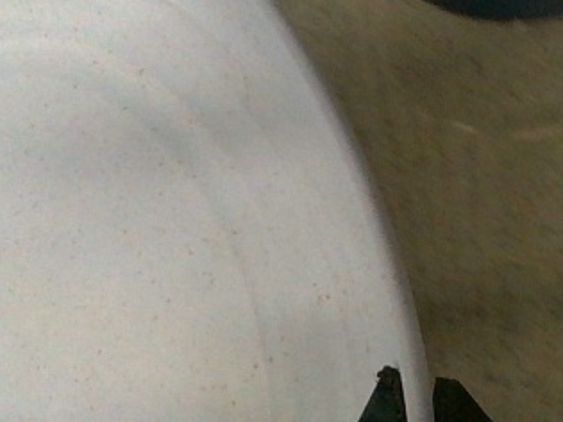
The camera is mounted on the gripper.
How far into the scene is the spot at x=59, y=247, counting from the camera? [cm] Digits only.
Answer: 14.9
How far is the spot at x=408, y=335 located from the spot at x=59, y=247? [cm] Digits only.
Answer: 8.7
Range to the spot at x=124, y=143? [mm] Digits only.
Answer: 143
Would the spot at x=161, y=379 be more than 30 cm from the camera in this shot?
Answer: No.
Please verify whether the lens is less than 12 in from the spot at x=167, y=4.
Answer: Yes.
